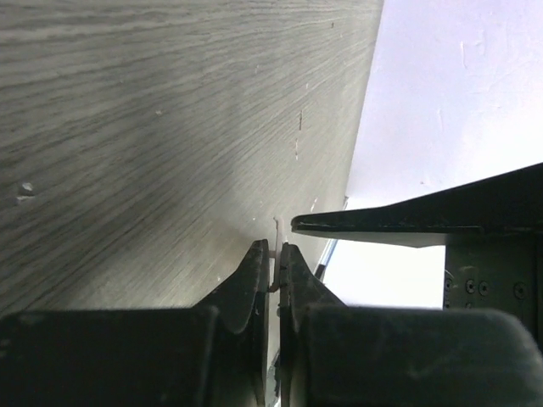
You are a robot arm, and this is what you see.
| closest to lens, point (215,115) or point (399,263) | point (215,115) |
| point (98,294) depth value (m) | 0.104 |
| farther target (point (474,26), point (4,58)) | point (474,26) |
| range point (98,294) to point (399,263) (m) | 0.726 |
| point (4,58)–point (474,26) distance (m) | 0.619 |
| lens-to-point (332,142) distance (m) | 0.404 |
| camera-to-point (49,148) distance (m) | 0.078 |
